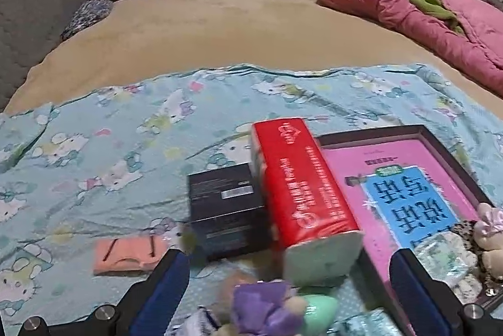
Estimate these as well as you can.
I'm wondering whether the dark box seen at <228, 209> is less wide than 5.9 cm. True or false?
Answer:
False.
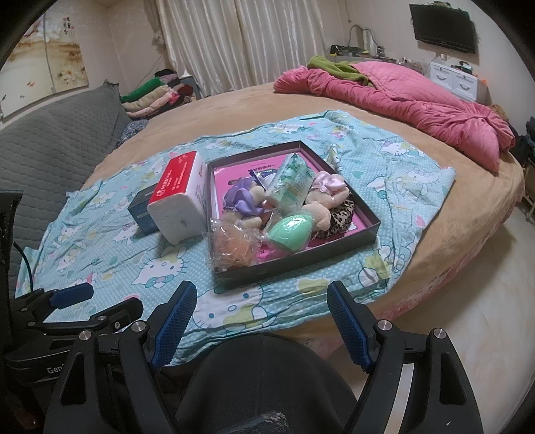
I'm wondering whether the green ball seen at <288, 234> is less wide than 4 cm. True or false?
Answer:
False.
